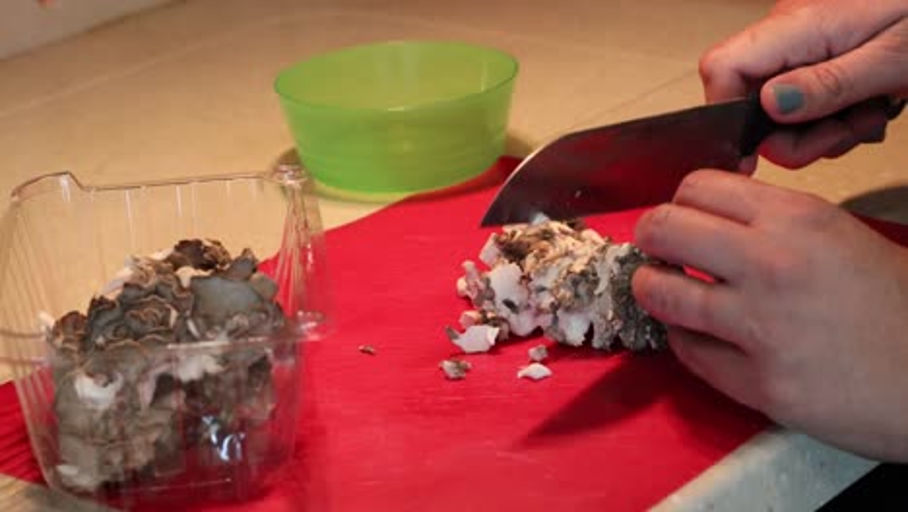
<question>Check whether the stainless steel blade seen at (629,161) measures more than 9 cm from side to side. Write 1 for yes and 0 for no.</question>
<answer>0</answer>
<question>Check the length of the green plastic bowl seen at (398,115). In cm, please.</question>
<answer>I make the green plastic bowl seen at (398,115) about 13.6 cm.</answer>
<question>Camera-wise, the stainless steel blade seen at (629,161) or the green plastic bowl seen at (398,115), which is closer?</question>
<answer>The stainless steel blade is nearer the lens.</answer>
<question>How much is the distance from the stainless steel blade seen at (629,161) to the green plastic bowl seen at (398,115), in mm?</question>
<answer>About 225 mm, straight-line.</answer>
